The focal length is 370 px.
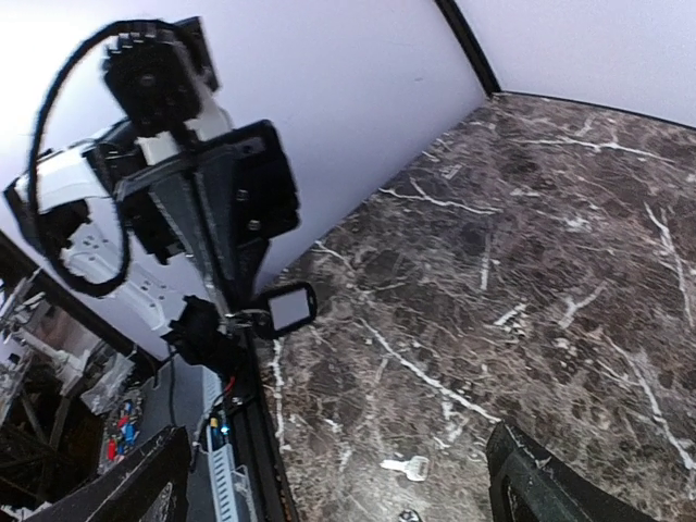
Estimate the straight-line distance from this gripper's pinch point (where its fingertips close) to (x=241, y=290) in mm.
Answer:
83

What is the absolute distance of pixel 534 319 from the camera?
345 mm

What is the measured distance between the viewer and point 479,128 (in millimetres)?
654

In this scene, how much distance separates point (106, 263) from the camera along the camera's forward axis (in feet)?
1.49

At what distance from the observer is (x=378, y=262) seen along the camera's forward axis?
0.57 metres

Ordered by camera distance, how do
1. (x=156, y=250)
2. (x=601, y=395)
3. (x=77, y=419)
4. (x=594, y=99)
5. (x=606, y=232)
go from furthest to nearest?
(x=77, y=419), (x=594, y=99), (x=606, y=232), (x=601, y=395), (x=156, y=250)

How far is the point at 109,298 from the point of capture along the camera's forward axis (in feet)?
2.27

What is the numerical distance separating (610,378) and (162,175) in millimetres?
370

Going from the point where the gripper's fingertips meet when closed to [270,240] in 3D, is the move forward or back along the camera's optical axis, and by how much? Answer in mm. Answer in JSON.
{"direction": "forward", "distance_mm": 119}

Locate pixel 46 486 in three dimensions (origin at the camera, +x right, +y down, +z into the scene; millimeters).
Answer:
(-2436, 1876, 2049)

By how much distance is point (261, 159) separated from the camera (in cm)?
20.6

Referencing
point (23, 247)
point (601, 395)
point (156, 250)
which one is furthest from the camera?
point (23, 247)

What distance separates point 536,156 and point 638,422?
16.32 inches

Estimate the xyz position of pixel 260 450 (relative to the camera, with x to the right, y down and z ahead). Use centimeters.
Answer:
(-10.2, 25.0, 44.4)

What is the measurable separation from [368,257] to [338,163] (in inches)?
9.39

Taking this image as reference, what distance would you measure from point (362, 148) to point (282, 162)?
561 millimetres

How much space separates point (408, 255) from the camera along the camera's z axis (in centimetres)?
53.9

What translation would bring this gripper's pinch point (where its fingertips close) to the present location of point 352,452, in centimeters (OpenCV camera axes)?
(1.6, 15.5, 27.5)

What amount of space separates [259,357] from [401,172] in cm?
43.8

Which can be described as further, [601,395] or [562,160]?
[562,160]

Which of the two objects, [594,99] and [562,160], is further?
[594,99]

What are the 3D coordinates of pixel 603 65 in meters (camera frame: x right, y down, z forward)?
(0.427, -0.316, 0.437)

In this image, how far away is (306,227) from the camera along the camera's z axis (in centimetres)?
76.6

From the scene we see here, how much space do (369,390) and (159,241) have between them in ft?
0.99

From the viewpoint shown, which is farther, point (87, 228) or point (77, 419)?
point (77, 419)

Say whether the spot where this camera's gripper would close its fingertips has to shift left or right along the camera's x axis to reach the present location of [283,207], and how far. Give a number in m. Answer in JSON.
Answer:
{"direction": "left", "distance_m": 0.033}

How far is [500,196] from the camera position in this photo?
497mm
